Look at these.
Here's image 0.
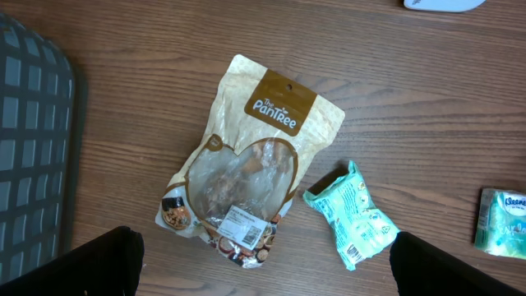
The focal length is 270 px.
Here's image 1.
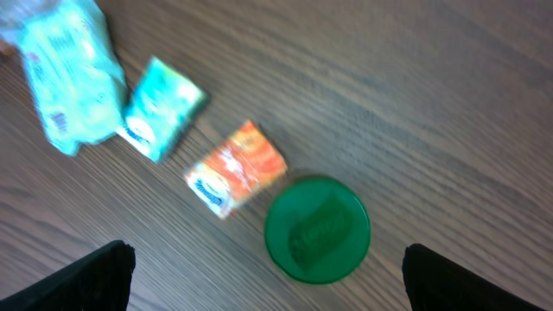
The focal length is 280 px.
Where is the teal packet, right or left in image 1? left
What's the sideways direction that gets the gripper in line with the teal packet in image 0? right
